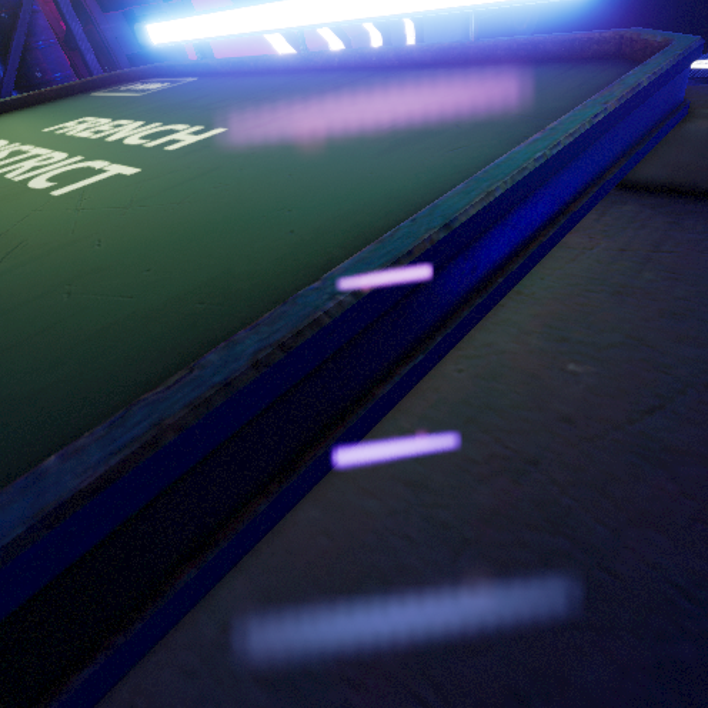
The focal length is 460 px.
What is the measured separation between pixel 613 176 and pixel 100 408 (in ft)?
7.09

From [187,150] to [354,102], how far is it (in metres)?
1.21

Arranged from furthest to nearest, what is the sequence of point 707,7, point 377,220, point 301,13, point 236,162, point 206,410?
1. point 707,7
2. point 301,13
3. point 236,162
4. point 377,220
5. point 206,410

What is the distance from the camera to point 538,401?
66.2 inches

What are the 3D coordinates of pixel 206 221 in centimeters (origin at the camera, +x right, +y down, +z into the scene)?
(-59, -54, 191)

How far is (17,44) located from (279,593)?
405 inches

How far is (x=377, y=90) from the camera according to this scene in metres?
3.44

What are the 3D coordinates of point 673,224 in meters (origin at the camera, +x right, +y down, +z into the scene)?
(1.81, -0.74, 2.44)

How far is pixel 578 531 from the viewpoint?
128cm

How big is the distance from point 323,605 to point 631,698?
0.77m

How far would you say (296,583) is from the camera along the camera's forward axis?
1.36m

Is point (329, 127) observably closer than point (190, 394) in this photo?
No

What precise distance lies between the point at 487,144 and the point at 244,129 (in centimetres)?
184

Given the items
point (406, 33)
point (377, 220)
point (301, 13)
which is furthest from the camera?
point (406, 33)

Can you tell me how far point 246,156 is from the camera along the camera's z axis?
2600 millimetres

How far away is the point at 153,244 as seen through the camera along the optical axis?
1.82 meters

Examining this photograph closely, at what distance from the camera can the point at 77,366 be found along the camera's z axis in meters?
1.25

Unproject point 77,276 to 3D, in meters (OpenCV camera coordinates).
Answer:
(-0.98, -0.28, 1.71)

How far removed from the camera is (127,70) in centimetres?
704

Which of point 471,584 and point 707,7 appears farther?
point 707,7

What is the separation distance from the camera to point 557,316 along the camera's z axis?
2.04m

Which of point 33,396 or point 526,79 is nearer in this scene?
point 33,396

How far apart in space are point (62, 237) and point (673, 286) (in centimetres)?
276
